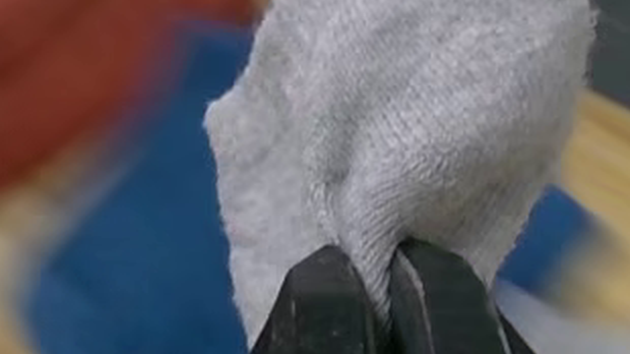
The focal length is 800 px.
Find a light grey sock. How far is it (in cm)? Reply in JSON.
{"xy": [413, 41], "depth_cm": 9.7}
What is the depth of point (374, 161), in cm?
9.4
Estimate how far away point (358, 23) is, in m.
0.100
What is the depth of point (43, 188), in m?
0.327
